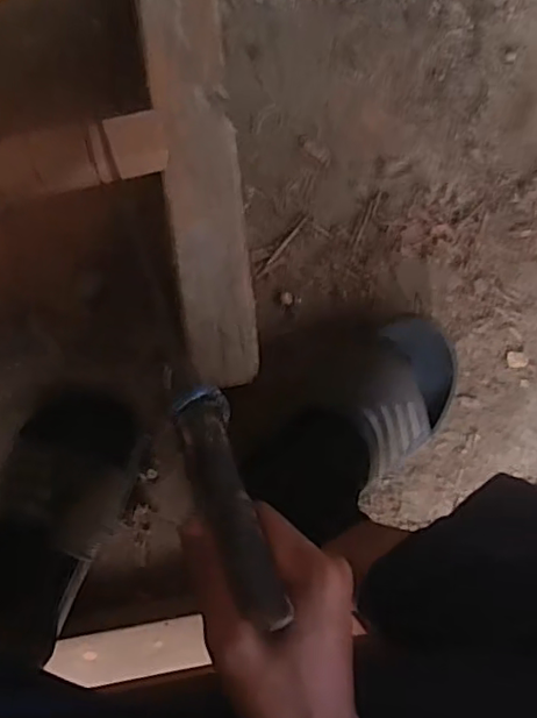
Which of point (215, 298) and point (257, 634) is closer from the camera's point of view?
point (257, 634)

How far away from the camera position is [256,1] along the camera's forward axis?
0.609 m

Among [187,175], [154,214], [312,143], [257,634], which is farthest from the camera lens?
[312,143]

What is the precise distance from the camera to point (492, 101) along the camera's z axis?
0.644 metres

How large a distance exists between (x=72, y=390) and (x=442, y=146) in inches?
15.32

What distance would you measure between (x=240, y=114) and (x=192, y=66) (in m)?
0.114

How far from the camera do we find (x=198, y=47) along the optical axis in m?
0.492

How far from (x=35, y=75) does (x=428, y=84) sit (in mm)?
345

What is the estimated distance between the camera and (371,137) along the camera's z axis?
629 mm

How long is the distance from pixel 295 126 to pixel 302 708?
0.482 m

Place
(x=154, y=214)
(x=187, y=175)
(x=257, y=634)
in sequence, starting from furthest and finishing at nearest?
(x=154, y=214) > (x=187, y=175) > (x=257, y=634)

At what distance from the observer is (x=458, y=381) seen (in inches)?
25.55

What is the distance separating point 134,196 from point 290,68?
186 millimetres

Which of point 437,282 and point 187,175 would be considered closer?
point 187,175

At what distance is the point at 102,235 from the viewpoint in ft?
1.833

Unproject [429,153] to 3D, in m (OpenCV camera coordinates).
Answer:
(0.137, -0.178, 0.630)

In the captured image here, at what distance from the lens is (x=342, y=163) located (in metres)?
0.626

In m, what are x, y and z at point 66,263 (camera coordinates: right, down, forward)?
(-0.172, -0.080, 0.564)

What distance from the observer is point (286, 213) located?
0.621 m

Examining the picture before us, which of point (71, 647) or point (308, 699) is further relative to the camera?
point (71, 647)

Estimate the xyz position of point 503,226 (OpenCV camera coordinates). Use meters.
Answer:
(0.209, -0.118, 0.657)

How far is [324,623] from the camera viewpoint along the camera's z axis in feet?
0.962

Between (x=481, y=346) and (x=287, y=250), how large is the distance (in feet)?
0.654
